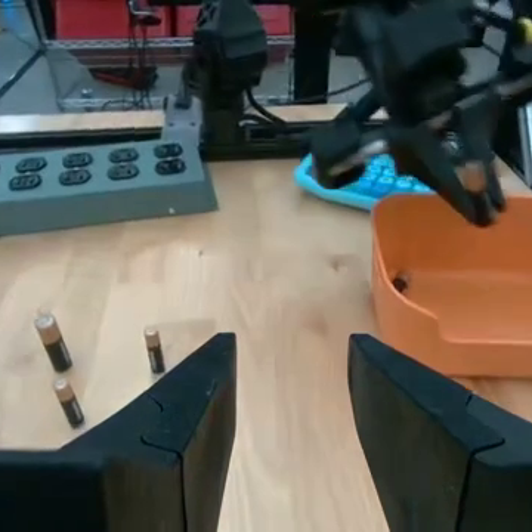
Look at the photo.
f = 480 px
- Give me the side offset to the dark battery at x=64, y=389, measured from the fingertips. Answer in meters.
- 0.134 meters to the left
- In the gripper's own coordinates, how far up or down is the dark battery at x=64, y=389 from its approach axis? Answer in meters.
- 0.120 meters down
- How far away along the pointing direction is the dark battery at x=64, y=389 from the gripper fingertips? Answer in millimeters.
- 164 millimeters
